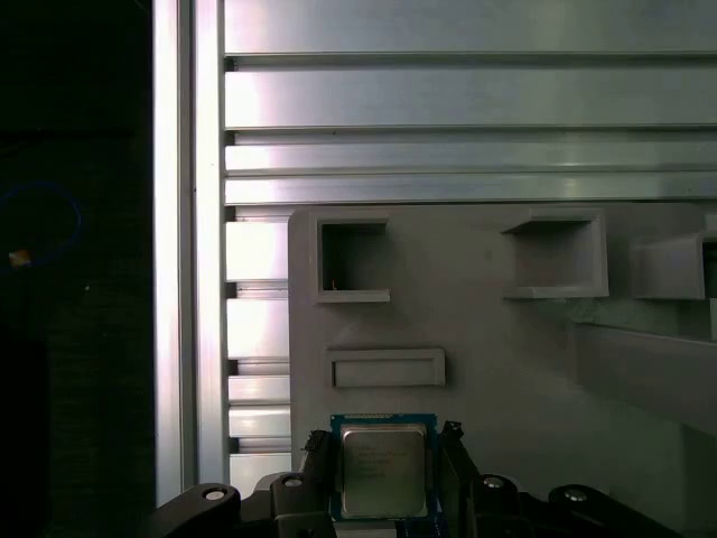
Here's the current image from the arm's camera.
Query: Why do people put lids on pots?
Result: Lids keep heat and steam in, so food cooks faster.
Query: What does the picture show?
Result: A black gripper holds a computer processor over a grey moulded fixture on a grooved metal table.
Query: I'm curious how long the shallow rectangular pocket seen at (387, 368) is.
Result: 55 mm.
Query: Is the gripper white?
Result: No, it's black.
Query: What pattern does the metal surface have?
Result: Long parallel grooves.
